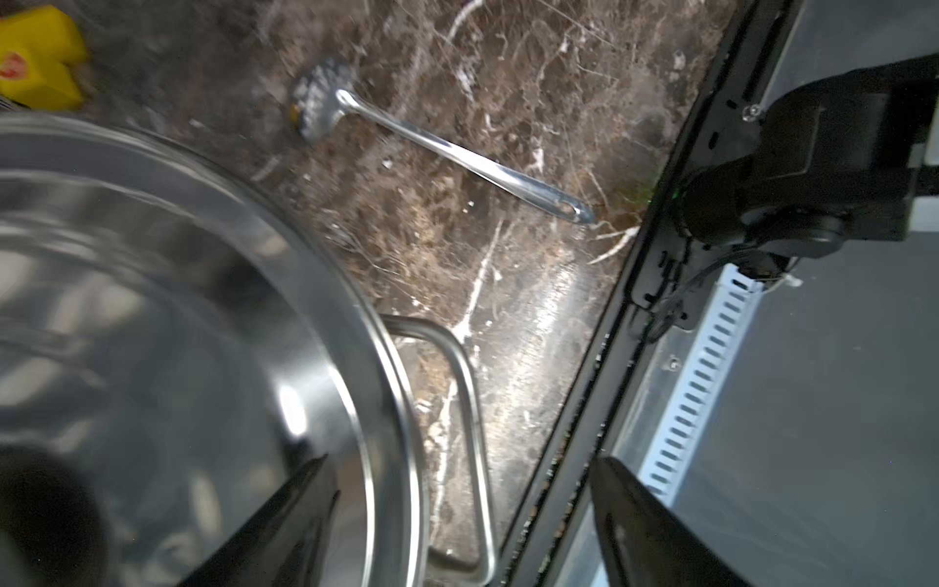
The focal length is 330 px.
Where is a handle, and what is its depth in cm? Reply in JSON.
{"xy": [520, 184], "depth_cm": 29.0}
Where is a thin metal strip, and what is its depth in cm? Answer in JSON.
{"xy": [735, 298], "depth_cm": 30.9}
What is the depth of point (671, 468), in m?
0.309
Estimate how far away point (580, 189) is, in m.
0.296
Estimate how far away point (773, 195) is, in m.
0.195
